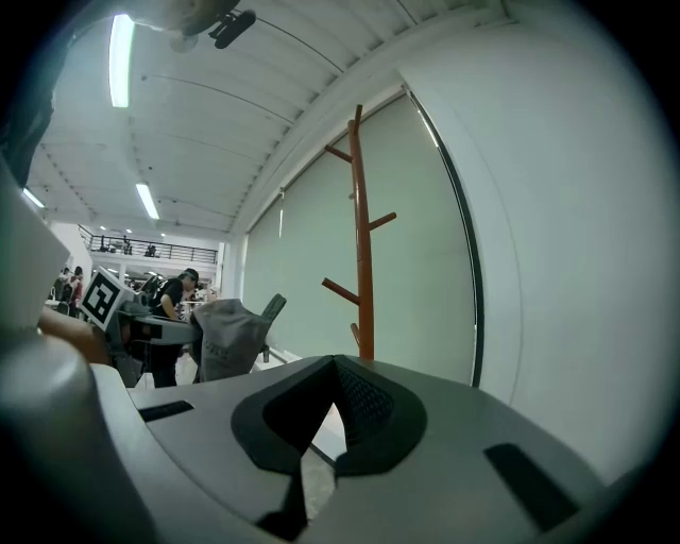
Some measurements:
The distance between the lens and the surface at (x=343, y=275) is 1.0 meters.
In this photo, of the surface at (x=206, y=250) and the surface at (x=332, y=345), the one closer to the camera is the surface at (x=332, y=345).
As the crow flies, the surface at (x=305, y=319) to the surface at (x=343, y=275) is 0.5 meters.
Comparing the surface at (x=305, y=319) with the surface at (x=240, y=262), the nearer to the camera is the surface at (x=305, y=319).
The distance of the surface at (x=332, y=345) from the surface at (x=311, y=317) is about 0.3 meters.
